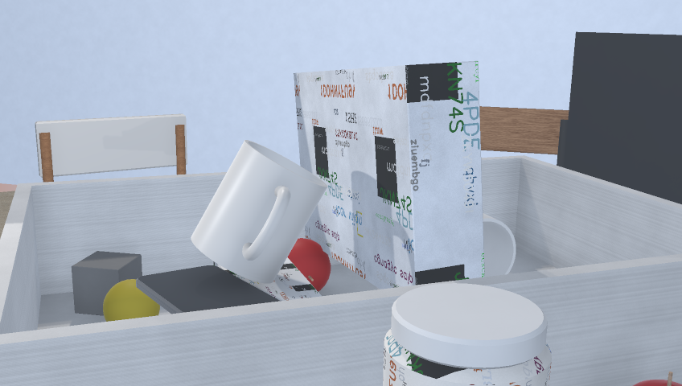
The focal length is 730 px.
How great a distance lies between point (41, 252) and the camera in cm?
75.0

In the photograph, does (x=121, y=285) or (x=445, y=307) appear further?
(x=121, y=285)

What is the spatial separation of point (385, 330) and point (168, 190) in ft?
1.299

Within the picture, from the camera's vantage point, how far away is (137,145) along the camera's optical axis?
2.132 meters

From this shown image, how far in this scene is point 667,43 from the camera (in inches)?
43.32

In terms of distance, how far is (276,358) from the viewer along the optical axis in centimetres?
43.7

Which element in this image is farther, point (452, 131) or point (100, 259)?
point (100, 259)

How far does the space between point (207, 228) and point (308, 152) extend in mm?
214

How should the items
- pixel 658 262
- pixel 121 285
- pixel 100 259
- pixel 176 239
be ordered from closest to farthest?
pixel 658 262 → pixel 121 285 → pixel 100 259 → pixel 176 239

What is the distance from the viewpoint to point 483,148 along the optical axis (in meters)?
2.519

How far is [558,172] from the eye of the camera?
852 millimetres

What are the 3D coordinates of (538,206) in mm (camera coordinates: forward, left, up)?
(894, -242, -16)

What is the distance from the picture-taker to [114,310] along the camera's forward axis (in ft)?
2.115

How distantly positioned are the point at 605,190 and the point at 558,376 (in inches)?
12.61

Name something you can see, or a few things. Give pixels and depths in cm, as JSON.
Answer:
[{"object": "jar", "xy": [466, 338], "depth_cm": 34.1}, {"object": "box", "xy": [396, 170], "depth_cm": 55.1}, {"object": "block", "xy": [101, 278], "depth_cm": 70.1}, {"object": "mug", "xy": [252, 208], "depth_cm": 56.2}]

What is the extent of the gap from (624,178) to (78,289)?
0.875 meters

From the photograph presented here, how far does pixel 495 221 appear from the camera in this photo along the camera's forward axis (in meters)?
0.701

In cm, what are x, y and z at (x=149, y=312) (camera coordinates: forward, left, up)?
(65.3, 17.2, -10.7)
